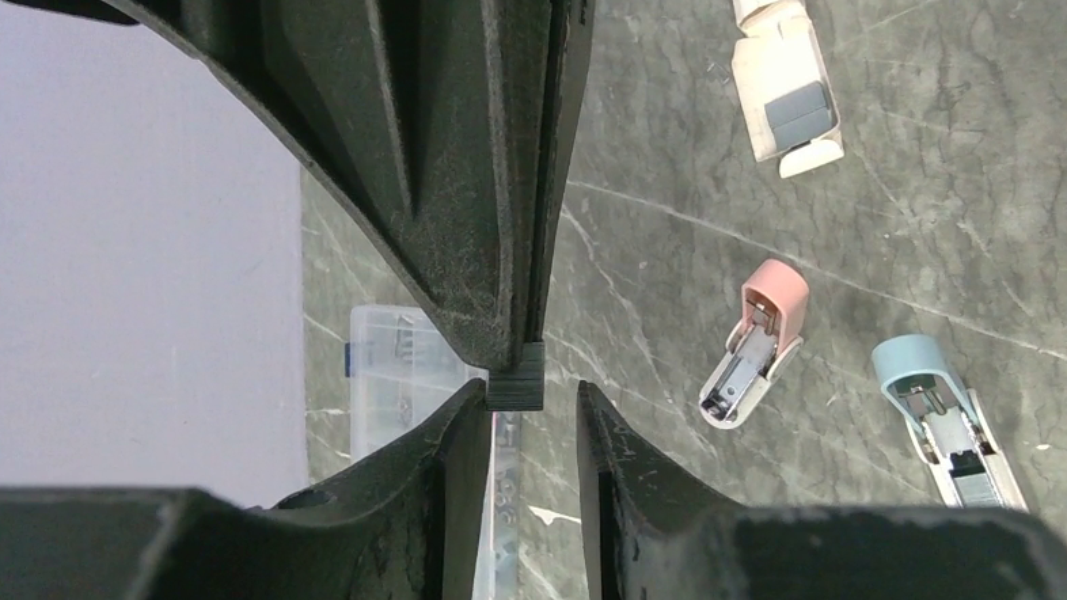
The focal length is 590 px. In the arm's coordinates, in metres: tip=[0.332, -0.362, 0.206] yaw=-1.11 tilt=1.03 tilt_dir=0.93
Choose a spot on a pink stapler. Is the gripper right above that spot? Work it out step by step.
Pink stapler: at (763, 341)
Spot straight below the gripper: (756, 355)
Offset right in the image ≈ 0.004 m
Offset up in the image ≈ 0.007 m
Image right, in the arm's axes = (cos(yaw), sin(yaw)) = (cos(-1.11), sin(-1.11)) = (0.445, -0.896)
Image up, in the arm's axes = (-sin(yaw), cos(yaw)) = (0.896, 0.445)
Move = offset right × image right + offset up × image up = 0.004 × (0.445, -0.896) + 0.007 × (0.896, 0.445) = (0.008, 0.000) m
Target = tip + move = (0.332, -0.362) + (0.008, 0.000) = (0.340, -0.362) m
Length of the move = √(0.008² + 0.000²) = 0.008 m
Lined up (within 0.02 m)? 0.008 < 0.02, so yes
